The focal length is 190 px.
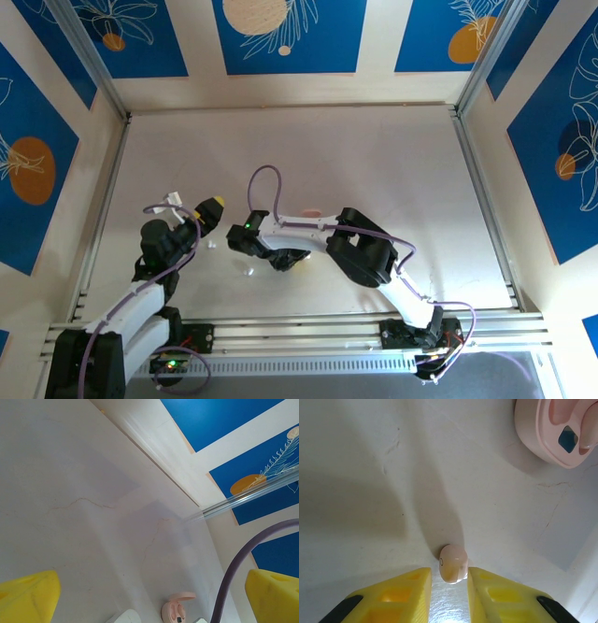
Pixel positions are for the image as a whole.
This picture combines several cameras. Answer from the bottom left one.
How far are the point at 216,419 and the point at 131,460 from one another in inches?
11.82

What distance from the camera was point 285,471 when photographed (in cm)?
80.8

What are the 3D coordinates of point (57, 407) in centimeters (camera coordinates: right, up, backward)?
(-16.1, 18.0, -32.1)

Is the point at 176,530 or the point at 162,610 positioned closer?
the point at 162,610

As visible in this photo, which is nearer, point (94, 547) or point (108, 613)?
point (108, 613)

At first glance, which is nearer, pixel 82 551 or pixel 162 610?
pixel 82 551

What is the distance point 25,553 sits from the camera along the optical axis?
179 millimetres

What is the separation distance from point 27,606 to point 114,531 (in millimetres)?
235

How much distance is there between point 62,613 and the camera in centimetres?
18.4

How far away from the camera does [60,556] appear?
0.208 meters

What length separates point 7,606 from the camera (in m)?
0.062

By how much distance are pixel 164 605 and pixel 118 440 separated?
0.389 m

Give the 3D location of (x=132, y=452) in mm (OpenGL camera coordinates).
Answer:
(-47, 162, -512)

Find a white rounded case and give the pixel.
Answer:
(124, 618)

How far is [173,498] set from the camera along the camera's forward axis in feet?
2.074

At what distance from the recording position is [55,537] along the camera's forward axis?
212mm

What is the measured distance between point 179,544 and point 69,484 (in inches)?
13.44

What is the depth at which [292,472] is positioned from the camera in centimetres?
79.9
